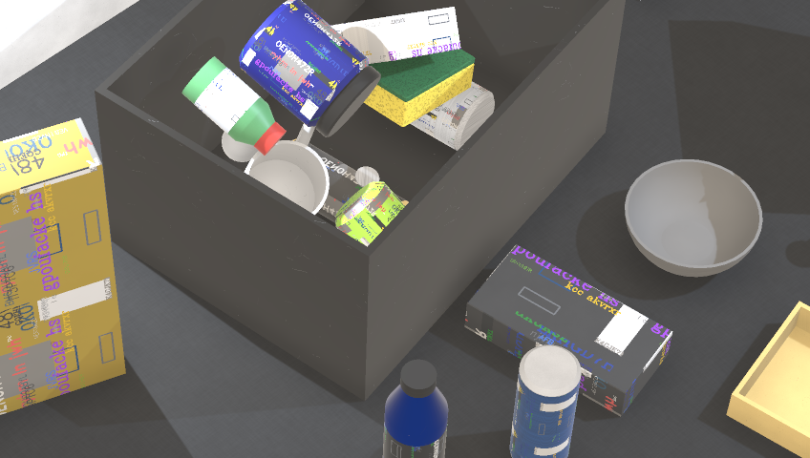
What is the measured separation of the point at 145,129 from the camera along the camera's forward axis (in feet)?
6.788

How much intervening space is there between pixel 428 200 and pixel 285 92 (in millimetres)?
191

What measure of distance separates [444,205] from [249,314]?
23.0 cm

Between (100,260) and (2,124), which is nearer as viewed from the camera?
(100,260)

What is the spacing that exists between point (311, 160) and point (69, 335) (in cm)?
27.9

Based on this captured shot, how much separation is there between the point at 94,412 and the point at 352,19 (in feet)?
1.746

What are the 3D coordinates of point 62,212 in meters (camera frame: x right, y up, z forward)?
(-0.281, 0.014, 1.947)

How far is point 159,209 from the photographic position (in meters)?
2.151

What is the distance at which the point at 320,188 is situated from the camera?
7.199ft

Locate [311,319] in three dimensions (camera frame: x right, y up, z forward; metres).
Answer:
(-0.083, -0.080, 2.111)

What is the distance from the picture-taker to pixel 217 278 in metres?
2.171

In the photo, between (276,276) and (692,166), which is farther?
(692,166)

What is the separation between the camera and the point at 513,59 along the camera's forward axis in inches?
92.74

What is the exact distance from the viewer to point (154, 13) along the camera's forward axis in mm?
2432

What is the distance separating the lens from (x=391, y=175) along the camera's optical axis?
2.309m

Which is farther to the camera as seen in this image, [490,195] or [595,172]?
[595,172]

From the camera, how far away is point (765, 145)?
92.52 inches
